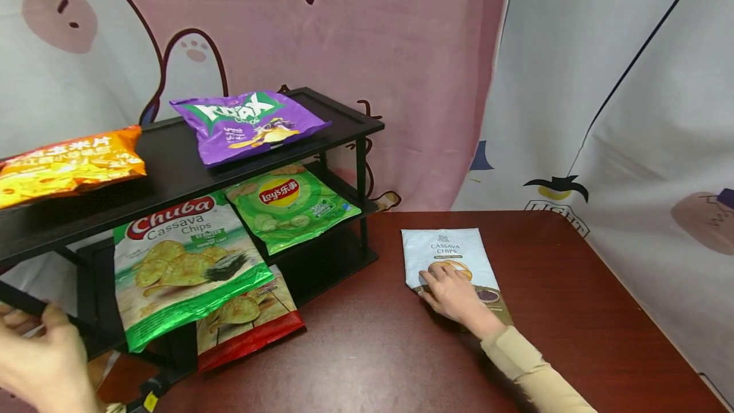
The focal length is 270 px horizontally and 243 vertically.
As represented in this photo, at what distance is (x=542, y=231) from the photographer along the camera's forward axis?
70.6 centimetres

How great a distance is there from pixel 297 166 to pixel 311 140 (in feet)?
0.791

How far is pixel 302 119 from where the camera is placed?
1.206 feet

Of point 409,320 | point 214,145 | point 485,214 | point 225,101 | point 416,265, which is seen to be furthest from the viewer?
point 485,214

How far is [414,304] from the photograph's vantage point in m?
0.551

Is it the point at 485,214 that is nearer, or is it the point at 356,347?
the point at 356,347

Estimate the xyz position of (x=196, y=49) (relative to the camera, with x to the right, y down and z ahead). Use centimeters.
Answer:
(-25.9, -28.0, 43.0)

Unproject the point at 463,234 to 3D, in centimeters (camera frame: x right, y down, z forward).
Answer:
(25.9, 7.4, 66.8)

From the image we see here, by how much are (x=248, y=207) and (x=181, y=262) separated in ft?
0.465

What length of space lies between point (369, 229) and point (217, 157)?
0.488 meters

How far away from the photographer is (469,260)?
605 mm

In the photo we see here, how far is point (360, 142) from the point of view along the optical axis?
17.47 inches

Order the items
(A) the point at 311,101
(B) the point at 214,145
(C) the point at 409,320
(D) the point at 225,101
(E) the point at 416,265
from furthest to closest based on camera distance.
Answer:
(E) the point at 416,265
(C) the point at 409,320
(A) the point at 311,101
(D) the point at 225,101
(B) the point at 214,145

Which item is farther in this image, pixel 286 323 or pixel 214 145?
pixel 286 323

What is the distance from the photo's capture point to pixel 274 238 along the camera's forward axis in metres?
0.427

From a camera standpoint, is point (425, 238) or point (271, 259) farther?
point (425, 238)

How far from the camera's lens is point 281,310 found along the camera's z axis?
514 millimetres

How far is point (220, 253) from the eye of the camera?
42.6 centimetres

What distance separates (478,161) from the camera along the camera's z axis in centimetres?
62.8

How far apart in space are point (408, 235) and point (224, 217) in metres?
0.418

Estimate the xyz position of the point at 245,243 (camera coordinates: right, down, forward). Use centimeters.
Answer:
(-18.3, 6.4, 43.4)

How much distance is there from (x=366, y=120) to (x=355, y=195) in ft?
0.624

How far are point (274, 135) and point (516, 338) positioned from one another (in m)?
0.458
